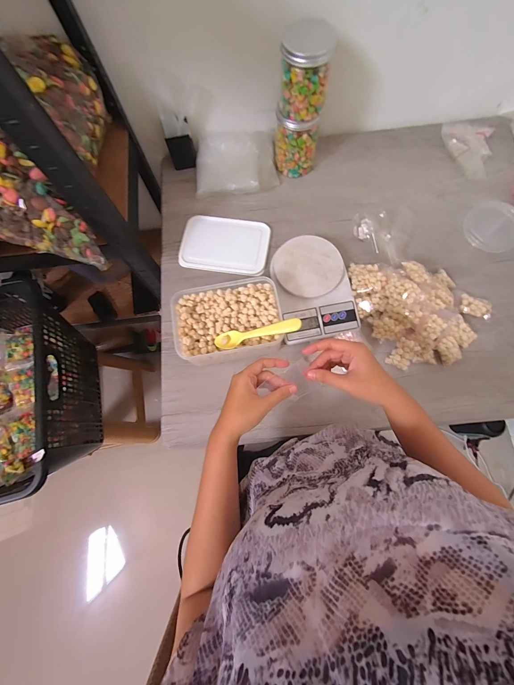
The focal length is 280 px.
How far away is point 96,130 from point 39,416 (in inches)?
20.65

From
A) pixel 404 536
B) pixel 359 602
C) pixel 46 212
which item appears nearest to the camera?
pixel 359 602

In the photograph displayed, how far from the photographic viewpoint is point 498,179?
62.9 cm

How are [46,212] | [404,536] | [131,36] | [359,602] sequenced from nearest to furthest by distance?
[359,602]
[404,536]
[46,212]
[131,36]

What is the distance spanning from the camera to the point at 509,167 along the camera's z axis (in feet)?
2.067

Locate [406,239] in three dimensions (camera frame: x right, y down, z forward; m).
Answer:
(0.314, -0.216, 0.598)

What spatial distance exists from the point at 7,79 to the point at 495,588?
593 millimetres

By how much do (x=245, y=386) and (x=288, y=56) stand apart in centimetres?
53.5

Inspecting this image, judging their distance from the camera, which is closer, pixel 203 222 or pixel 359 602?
pixel 359 602

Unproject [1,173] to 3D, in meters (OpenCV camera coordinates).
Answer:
(-0.355, -0.235, 0.395)

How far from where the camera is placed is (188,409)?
1.741 ft

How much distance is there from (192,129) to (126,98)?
5.65 inches

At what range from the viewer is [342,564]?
0.680ft

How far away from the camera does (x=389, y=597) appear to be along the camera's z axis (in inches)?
7.18

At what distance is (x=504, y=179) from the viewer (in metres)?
0.628

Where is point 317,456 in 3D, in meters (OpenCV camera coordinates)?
(0.076, 0.145, 0.360)

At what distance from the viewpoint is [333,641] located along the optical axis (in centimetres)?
17.2

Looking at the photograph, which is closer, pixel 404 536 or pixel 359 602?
pixel 359 602

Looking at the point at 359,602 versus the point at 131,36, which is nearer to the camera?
the point at 359,602

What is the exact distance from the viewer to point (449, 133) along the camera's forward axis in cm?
67.6

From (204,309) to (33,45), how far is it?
486 millimetres

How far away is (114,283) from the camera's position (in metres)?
0.930

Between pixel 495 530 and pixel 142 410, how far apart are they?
1126 mm
